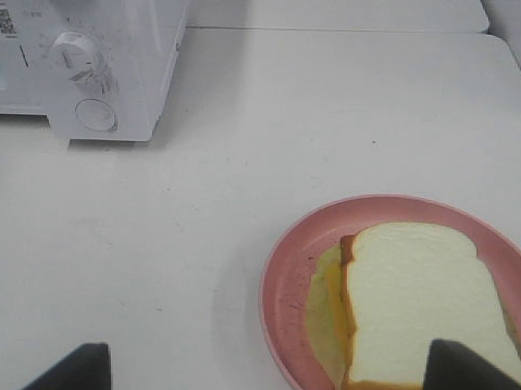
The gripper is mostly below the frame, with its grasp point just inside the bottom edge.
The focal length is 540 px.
lateral gap from the gripper to the sandwich near [414, 315] (inches) ... 4.0 right
remaining stroke from the gripper tips to the sandwich near [414, 315] (inches) ... 8.3
